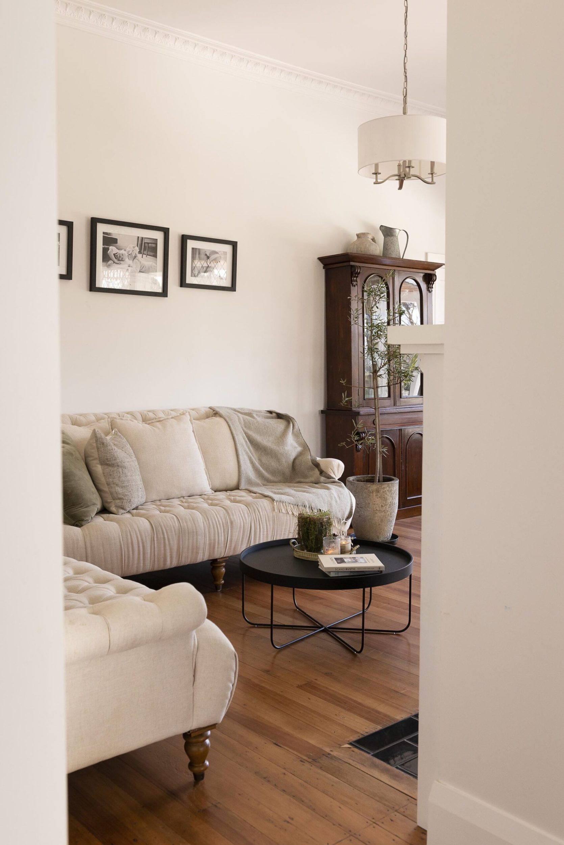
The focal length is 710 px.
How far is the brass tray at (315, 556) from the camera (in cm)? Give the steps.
Edge pixels: (290, 545), (356, 551)
True span ≈ 29.3 cm
Span in the image = √((356 - 290)² + (551 - 545)²) = 66 px
Depth = focal length · true span / span in the image = 710 · 29.3 / 66 = 315.2 cm
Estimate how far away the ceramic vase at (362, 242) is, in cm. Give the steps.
Edge pixels: (347, 248), (381, 252)
True span ≈ 26.5 cm
Span in the image = √((381 - 347)² + (252 - 248)²) = 34 px
Depth = focal length · true span / span in the image = 710 · 26.5 / 34 = 553.4 cm
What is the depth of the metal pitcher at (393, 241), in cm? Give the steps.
Edge pixels: (394, 227), (394, 257)
True span ≈ 24.8 cm
Span in the image = 257 - 227 = 30 px
Depth = focal length · true span / span in the image = 710 · 24.8 / 30 = 586.9 cm
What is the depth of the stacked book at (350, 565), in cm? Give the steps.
Edge pixels: (318, 567), (383, 565)
True span ≈ 26.5 cm
Span in the image = √((383 - 318)² + (567 - 565)²) = 65 px
Depth = focal length · true span / span in the image = 710 · 26.5 / 65 = 289.5 cm
